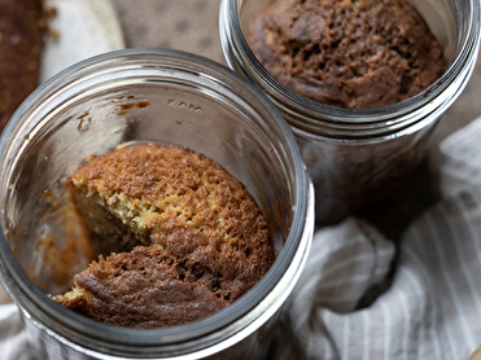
**Is the golden brown cake at pixel (165, 238) at less than 200 mm from the camera?**
No.

**Is the jar rim at pixel (126, 333) at less than 200 mm from the camera?**
No.

**Is pixel (109, 77) at less than 700 mm from the camera?**
Yes.

